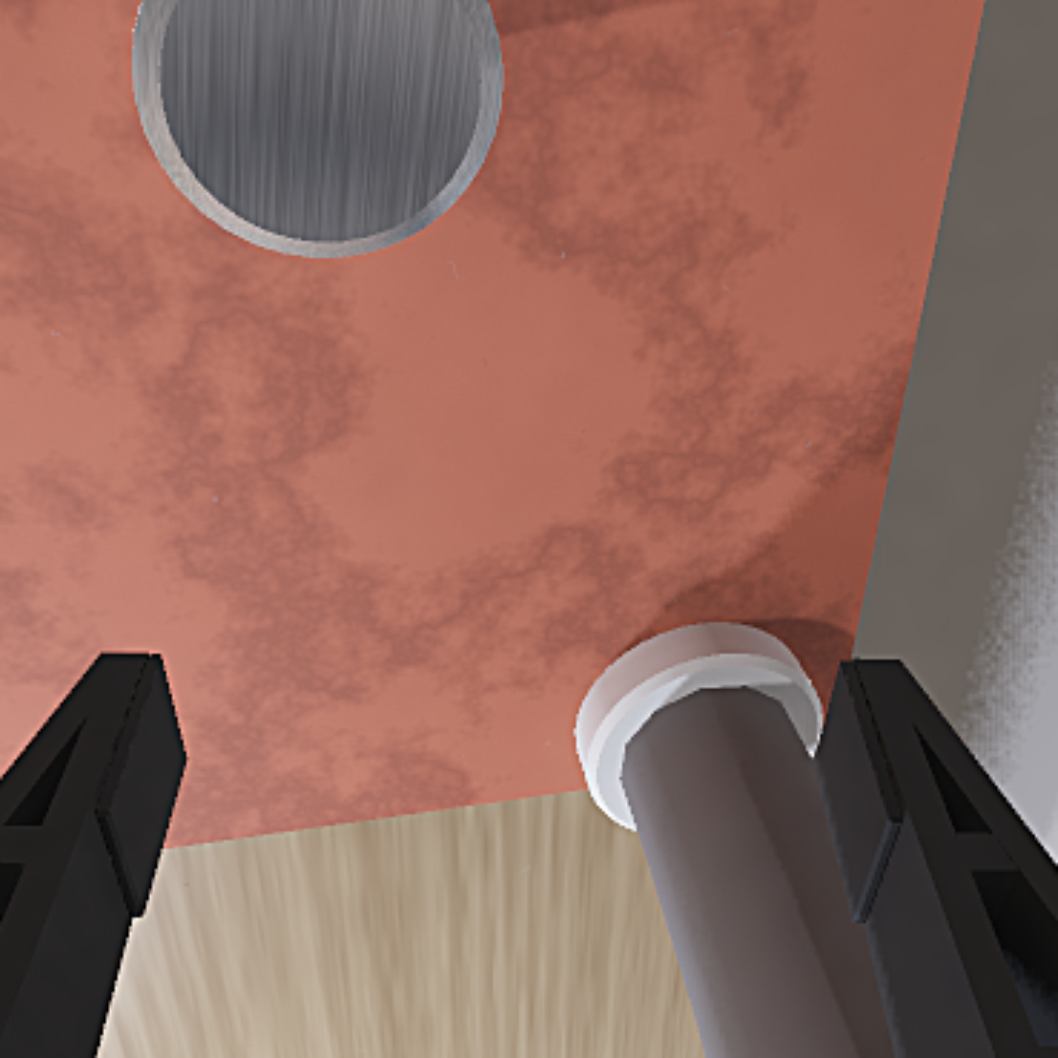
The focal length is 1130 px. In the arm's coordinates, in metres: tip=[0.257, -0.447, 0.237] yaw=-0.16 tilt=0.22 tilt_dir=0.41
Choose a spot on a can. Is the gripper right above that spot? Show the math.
Can: at (313, 58)
Going straight down, the gripper lands at: (356, 132)
Offset right in the image: about -0.013 m
Offset up in the image: about 0.047 m
Image right, in the arm's axes = (cos(yaw), sin(yaw)) = (cos(-0.16), sin(-0.16)) = (0.987, -0.159)
Image up, in the arm's axes = (-sin(yaw), cos(yaw)) = (0.159, 0.987)
Move = offset right * image right + offset up * image up = -0.013 * (0.987, -0.159) + 0.047 * (0.159, 0.987) = (-0.005, 0.048) m
New position = tip + move = (0.257, -0.447) + (-0.005, 0.048) = (0.252, -0.399) m
Length of the move = sqrt((-0.005)^2 + 0.048^2) = 0.048 m
Lined up (within 0.02 m)? 0.048 >= 0.02, so no
